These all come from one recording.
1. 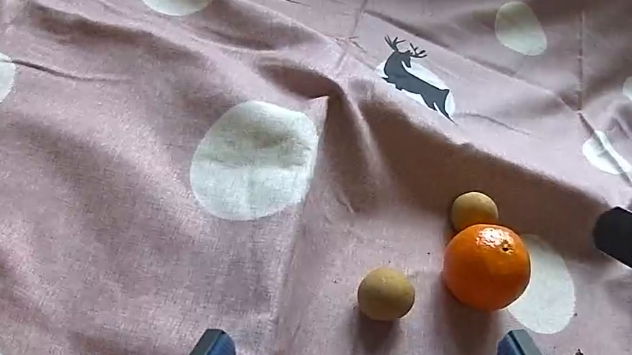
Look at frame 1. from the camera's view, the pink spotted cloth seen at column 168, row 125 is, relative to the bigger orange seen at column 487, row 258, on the left.
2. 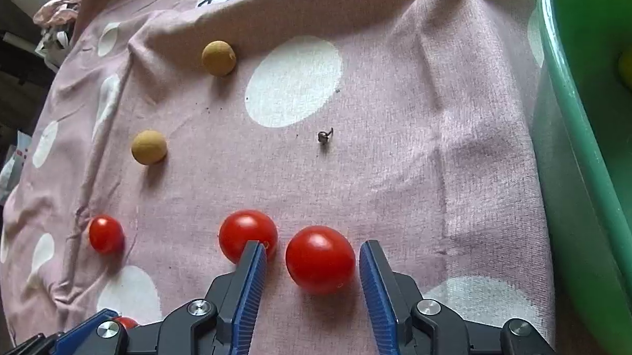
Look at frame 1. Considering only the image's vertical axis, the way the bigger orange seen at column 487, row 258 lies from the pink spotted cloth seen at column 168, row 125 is down.
